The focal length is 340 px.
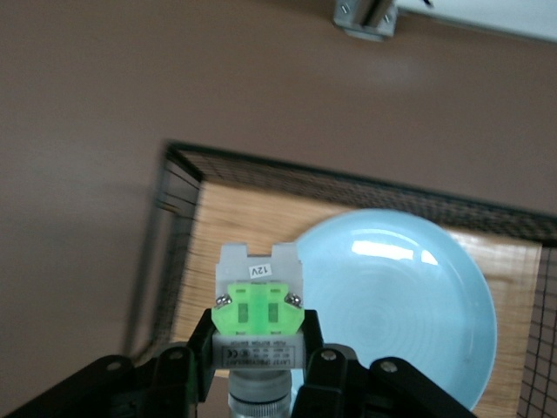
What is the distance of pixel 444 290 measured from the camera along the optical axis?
0.897 ft

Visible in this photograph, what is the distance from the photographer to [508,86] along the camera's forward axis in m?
0.45

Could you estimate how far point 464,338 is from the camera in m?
0.27

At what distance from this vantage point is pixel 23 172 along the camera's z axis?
0.41 metres

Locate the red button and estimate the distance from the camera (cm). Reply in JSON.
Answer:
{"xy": [259, 306], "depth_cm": 13.5}

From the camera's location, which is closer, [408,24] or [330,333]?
[330,333]

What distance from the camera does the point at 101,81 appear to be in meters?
0.42

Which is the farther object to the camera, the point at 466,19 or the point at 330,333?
the point at 466,19

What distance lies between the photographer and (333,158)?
43.1 centimetres

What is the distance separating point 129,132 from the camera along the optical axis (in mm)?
421

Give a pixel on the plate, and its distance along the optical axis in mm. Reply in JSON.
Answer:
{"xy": [408, 296], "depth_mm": 273}

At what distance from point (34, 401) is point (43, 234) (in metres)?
0.39

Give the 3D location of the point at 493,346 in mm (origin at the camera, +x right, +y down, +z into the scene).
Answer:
(165, 104, 261)

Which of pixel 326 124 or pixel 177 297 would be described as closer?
pixel 177 297

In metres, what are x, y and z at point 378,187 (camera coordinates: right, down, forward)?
(0.056, -0.014, 0.194)

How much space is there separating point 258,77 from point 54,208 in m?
0.30

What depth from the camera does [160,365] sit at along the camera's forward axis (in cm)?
11.2

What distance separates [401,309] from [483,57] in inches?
14.74

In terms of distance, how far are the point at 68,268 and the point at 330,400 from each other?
42.6 centimetres
